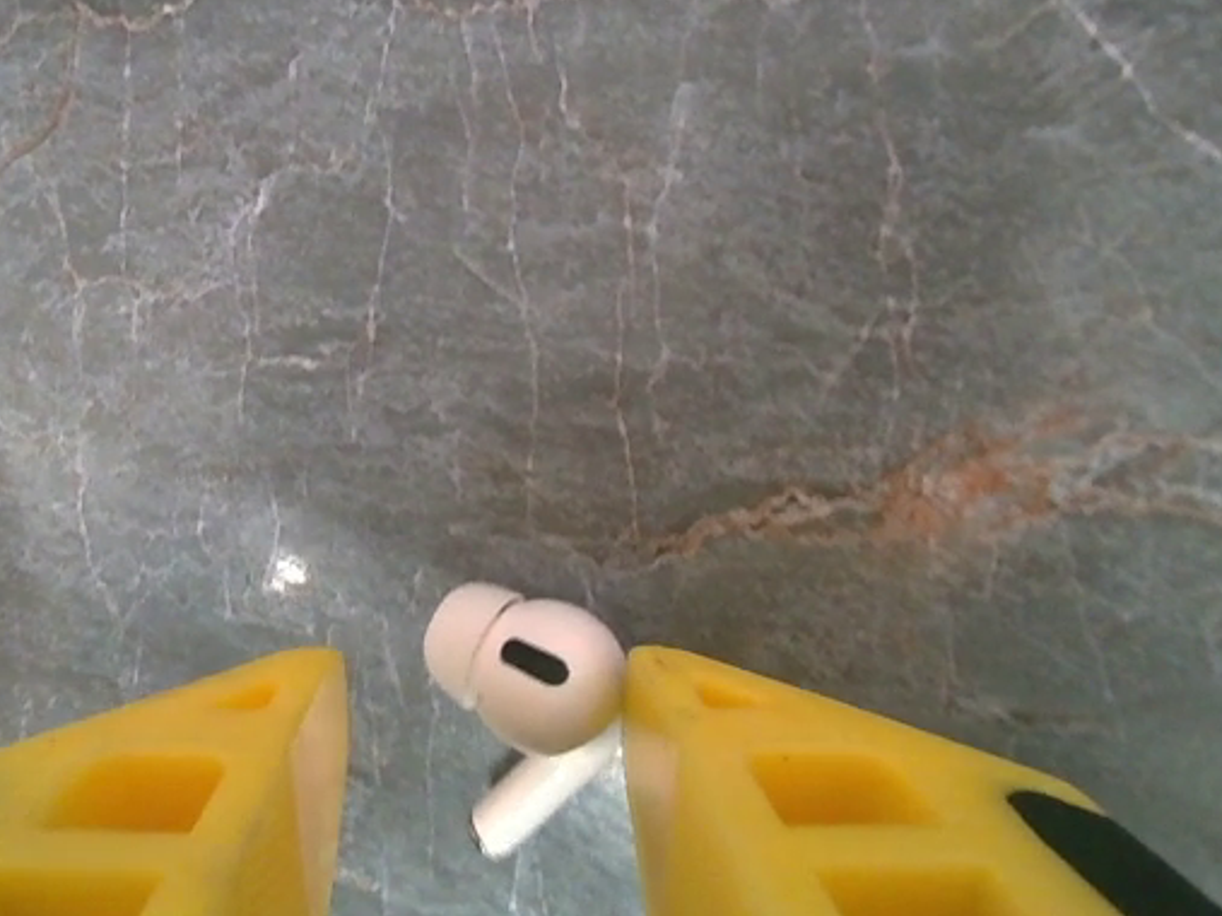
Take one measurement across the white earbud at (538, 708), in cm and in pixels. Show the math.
Actual size ≈ 2.4 cm
Edges: (505, 589), (564, 800)
Size in the image = √((564 - 505)² + (800 - 589)²) = 219 px
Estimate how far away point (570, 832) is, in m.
0.11
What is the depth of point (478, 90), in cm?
9.9
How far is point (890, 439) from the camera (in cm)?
8.9
